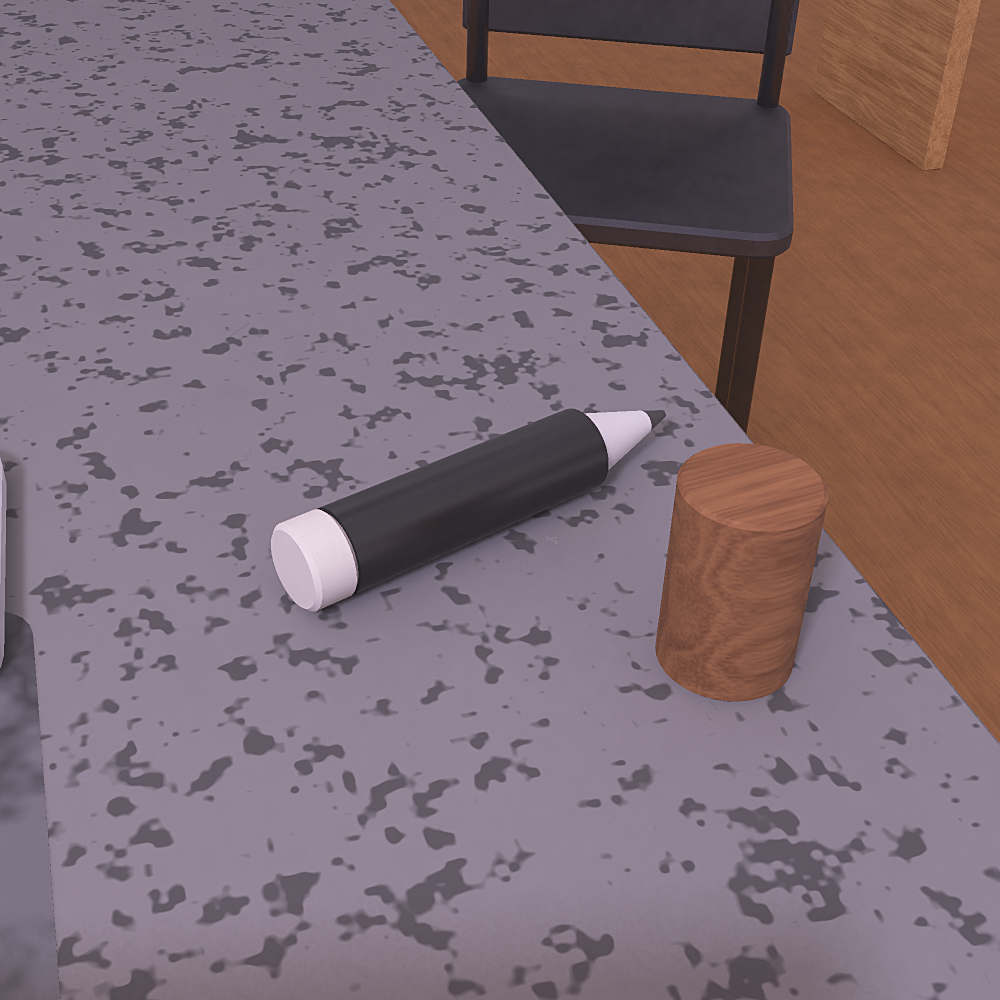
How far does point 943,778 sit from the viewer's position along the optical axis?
0.243 m

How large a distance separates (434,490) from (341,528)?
21mm

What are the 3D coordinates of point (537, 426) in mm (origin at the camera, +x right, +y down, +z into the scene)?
(8, -16, 296)

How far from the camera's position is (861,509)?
1879mm

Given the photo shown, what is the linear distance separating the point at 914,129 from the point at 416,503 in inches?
109.82

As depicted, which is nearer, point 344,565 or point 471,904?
point 471,904

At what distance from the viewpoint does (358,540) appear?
26.7 centimetres

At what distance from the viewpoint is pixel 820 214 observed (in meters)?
2.642

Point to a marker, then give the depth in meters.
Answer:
[449,503], 0.278 meters

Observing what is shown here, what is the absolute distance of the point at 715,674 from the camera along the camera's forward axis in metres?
0.253

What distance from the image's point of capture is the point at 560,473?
292 millimetres

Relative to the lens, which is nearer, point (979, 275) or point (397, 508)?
point (397, 508)

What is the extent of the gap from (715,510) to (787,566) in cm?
1.6

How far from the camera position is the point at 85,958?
0.208 meters

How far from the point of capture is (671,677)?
260mm

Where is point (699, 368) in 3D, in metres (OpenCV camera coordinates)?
(0.308, -0.203, 2.166)

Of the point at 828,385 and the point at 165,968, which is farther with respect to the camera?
the point at 828,385

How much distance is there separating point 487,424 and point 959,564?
157.7 cm
